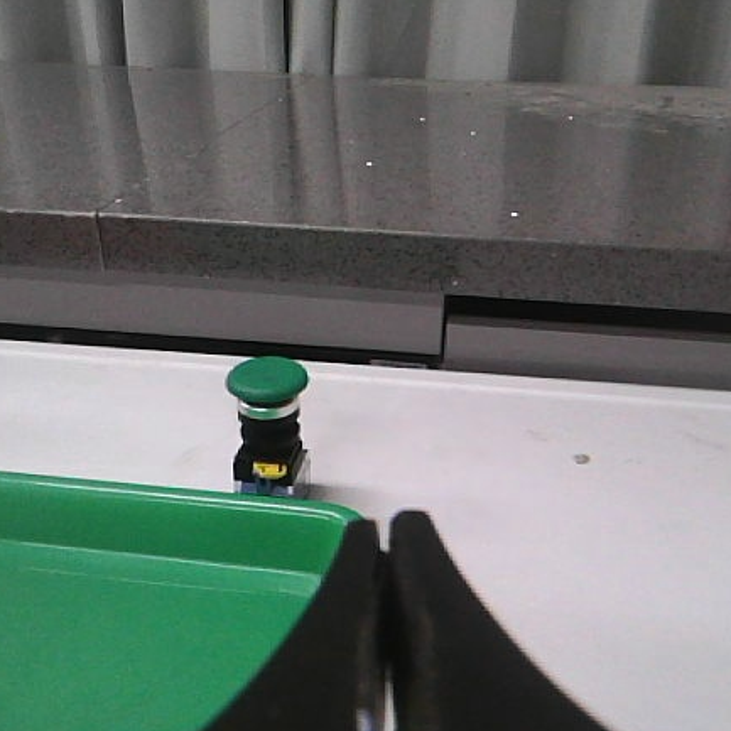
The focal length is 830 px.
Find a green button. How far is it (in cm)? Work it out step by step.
Pixel: (262, 380)
Opposite edges: (227, 380), (308, 380)
Apparent span = 308 − 227 = 81 px
True span ≈ 3.7 cm
Depth = focal length × true span ÷ apparent span = 830 × 3.7 ÷ 81 = 37.9 cm
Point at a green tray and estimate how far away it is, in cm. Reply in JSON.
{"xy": [44, 625], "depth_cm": 34.9}
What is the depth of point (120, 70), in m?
1.068
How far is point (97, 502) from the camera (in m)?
0.389
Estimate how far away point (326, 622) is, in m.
0.085
